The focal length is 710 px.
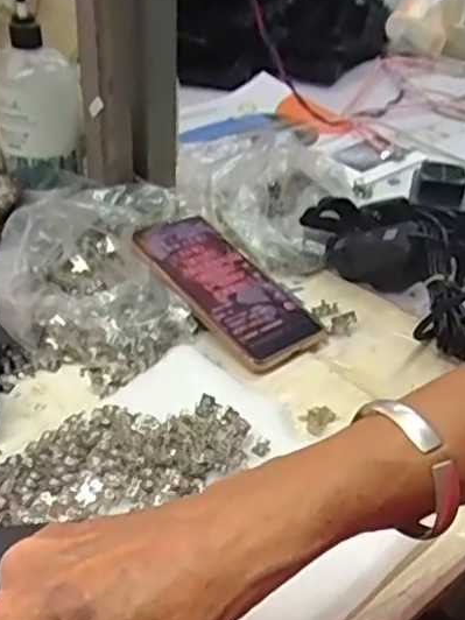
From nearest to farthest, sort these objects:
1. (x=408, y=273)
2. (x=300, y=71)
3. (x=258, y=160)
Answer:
1. (x=408, y=273)
2. (x=258, y=160)
3. (x=300, y=71)

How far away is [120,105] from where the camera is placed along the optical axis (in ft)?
1.90

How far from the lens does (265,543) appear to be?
0.23m

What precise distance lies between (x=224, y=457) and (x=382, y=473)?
174 mm

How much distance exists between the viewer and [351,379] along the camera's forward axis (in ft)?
1.63

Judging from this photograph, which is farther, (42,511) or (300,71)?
(300,71)

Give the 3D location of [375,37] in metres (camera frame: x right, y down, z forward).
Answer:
(0.209, -0.394, 1.064)

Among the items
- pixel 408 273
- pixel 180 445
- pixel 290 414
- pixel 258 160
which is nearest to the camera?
pixel 180 445

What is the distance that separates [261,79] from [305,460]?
2.506 ft

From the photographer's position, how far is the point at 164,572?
22.7cm

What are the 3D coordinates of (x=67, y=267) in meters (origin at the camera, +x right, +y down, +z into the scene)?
(-0.134, -0.034, 0.580)

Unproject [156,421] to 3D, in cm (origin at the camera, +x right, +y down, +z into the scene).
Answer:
(-4.7, 6.9, 43.3)

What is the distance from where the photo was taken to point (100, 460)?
0.41 metres

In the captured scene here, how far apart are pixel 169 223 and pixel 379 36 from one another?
62.8 cm

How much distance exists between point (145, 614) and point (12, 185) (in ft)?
1.67

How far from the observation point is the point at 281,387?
483 millimetres

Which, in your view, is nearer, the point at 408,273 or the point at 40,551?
the point at 40,551

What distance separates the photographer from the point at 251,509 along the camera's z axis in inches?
9.44

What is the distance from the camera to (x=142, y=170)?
0.63 meters

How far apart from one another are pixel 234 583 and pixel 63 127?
1.845ft

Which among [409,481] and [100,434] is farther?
[100,434]

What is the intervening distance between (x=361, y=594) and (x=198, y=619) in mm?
156

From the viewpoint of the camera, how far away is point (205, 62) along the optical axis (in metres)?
0.94
